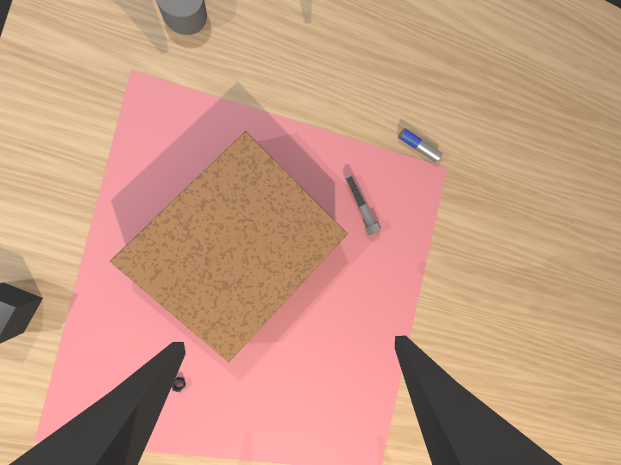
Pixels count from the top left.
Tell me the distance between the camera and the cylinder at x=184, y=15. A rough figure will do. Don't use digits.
twenty-four centimetres
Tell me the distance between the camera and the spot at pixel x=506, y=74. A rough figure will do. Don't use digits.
thirty-two centimetres
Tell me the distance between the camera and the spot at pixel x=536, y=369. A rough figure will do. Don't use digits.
thirty-three centimetres
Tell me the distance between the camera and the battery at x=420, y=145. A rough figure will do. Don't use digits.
twenty-nine centimetres
